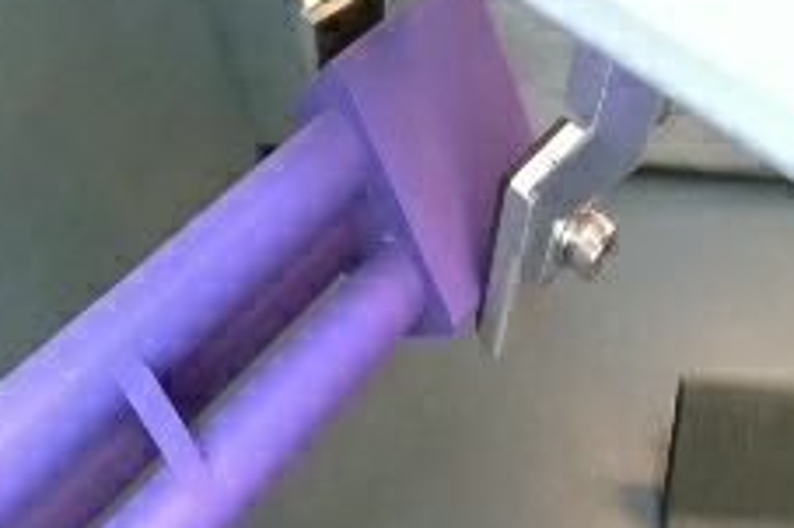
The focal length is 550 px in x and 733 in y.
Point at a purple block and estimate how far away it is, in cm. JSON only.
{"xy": [431, 96], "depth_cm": 13.6}
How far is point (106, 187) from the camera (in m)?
0.242
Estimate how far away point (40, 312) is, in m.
0.210
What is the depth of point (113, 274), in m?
0.235
